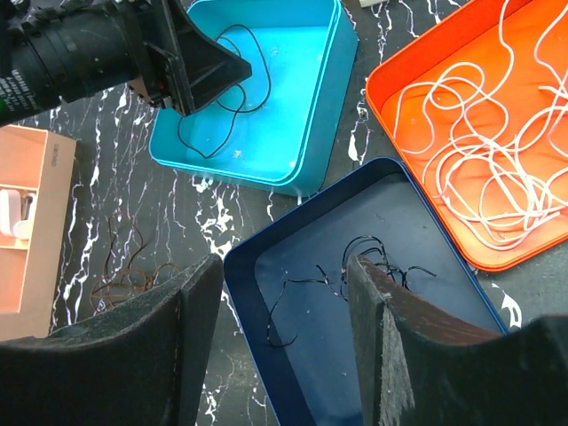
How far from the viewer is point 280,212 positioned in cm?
39.6

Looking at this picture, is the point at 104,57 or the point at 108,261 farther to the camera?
the point at 108,261

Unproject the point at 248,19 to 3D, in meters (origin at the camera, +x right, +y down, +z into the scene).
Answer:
(-0.040, -0.217, 0.434)

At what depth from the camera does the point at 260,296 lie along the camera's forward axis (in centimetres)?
38.3

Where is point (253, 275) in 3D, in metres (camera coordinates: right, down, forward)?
(-0.030, 0.063, 0.390)

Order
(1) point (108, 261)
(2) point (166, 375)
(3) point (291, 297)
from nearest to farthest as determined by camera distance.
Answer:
1. (2) point (166, 375)
2. (3) point (291, 297)
3. (1) point (108, 261)

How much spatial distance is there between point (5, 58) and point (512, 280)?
14.92 inches

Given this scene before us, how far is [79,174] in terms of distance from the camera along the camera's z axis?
0.559 m

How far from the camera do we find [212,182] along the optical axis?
0.444m

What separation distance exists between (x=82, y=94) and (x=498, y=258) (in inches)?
13.30

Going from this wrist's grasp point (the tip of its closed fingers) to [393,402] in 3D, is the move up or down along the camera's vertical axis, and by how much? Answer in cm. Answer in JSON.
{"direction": "down", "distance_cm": 1.8}

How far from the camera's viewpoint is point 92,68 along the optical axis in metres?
0.275

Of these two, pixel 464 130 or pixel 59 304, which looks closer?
pixel 464 130

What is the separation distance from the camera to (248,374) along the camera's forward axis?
383 millimetres

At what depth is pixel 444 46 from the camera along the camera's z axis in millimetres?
318

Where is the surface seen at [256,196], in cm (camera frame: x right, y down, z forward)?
(-2.9, -1.7, 41.3)

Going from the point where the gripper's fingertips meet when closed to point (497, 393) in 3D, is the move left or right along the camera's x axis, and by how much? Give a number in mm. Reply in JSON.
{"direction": "right", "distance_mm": 25}

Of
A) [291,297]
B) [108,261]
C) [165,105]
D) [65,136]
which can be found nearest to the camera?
[165,105]

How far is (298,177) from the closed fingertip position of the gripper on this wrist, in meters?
0.196

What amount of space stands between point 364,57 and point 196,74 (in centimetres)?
17.0

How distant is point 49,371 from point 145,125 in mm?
508

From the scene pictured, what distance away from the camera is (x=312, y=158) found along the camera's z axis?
348 millimetres

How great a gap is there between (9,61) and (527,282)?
1.268 ft

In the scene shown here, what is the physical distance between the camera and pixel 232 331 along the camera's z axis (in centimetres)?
39.9

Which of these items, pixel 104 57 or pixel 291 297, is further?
pixel 291 297

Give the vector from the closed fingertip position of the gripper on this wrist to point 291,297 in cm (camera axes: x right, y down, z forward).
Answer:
(0.8, 6.3, 22.2)

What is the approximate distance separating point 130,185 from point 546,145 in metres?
0.457
